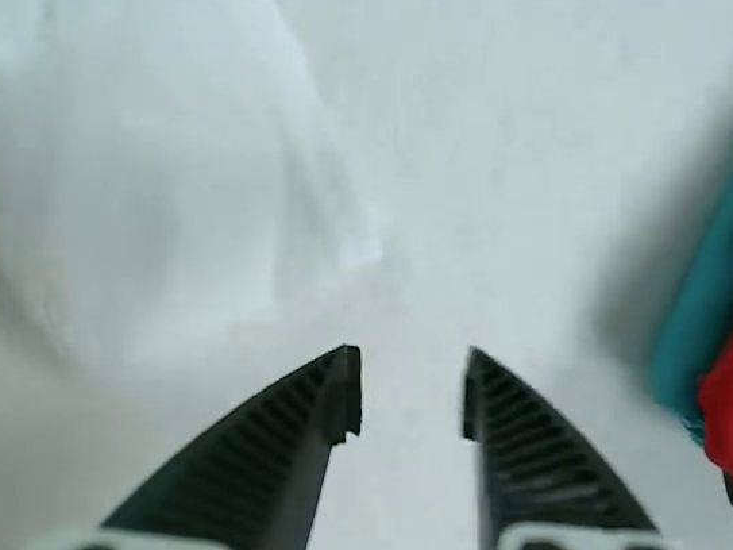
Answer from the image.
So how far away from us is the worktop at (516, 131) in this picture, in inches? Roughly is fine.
8 inches.
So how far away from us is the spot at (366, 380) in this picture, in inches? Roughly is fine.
8 inches.
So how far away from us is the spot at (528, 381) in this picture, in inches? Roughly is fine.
8 inches.
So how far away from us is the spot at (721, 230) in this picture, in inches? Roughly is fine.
8 inches.
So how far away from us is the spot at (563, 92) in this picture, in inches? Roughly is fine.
8 inches.
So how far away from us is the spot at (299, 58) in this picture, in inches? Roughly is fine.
8 inches.
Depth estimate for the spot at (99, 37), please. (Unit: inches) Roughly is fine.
8 inches.
